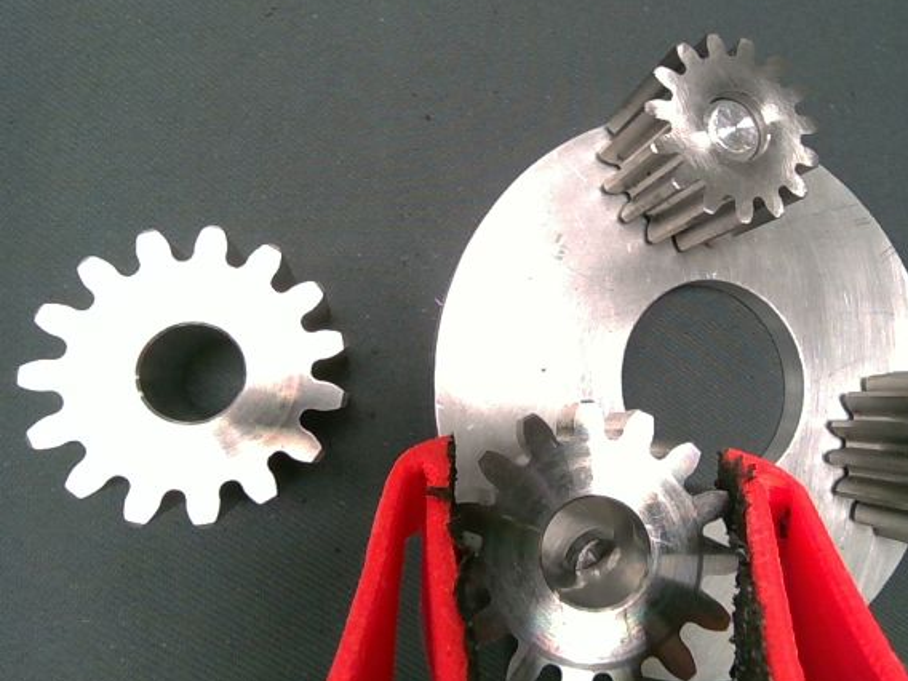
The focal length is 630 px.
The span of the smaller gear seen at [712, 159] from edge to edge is 2in.
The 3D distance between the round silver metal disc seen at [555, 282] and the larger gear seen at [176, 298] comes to 3in.
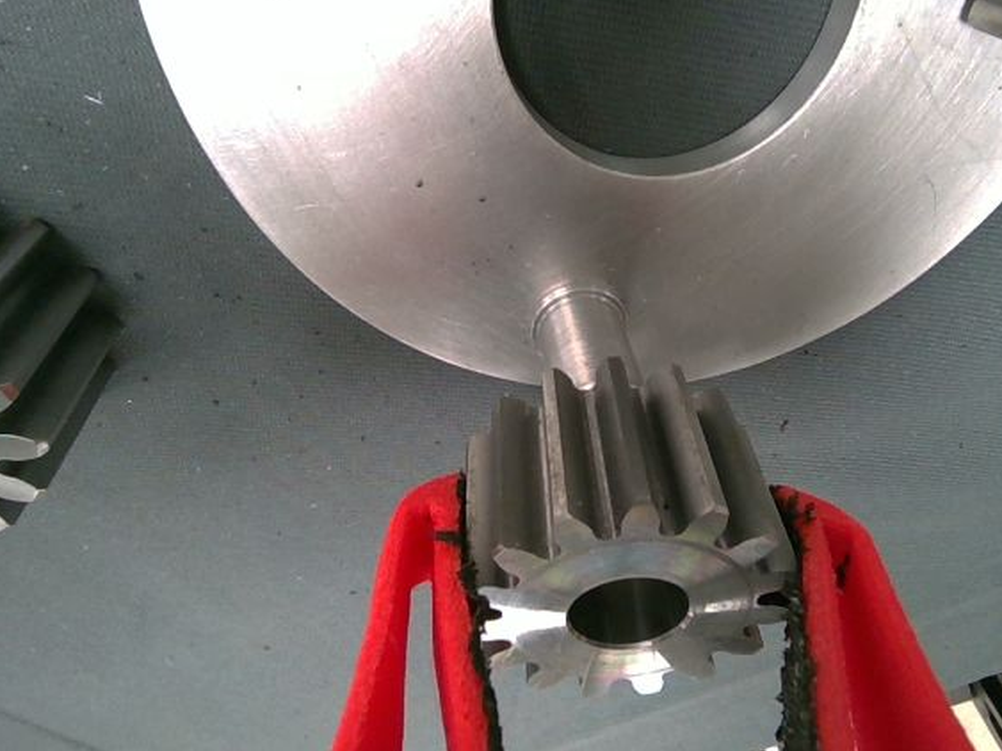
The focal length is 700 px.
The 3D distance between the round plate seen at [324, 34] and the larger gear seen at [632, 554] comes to 3in.
